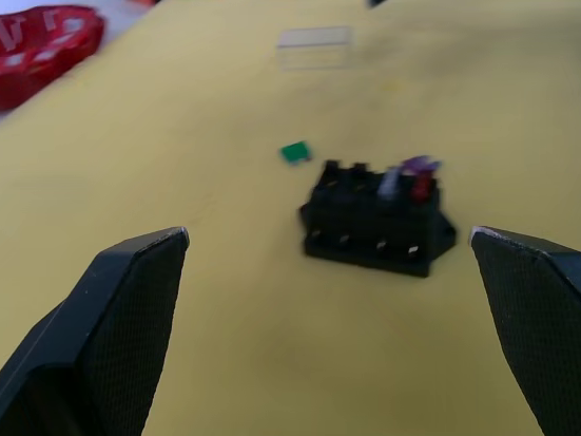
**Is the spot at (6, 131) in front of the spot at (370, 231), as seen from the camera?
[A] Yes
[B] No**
[B]

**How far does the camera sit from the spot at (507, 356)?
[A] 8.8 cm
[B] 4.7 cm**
[A]

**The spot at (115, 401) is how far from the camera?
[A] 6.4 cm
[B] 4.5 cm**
[A]

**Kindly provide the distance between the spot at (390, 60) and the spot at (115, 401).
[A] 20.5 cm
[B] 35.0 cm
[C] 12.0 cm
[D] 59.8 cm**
[B]

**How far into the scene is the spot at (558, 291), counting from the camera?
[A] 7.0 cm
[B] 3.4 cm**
[A]

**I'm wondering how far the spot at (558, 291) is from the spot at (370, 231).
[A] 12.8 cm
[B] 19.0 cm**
[A]

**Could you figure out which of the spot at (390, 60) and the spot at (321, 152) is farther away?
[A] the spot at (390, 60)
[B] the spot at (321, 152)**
[A]

